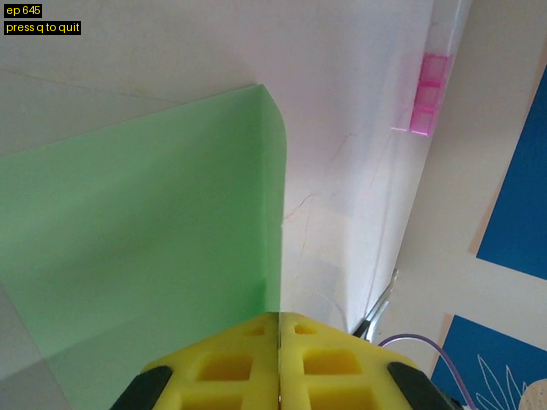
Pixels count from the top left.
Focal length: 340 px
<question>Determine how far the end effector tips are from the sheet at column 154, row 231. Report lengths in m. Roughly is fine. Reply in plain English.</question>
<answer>Distance is 0.05 m.</answer>
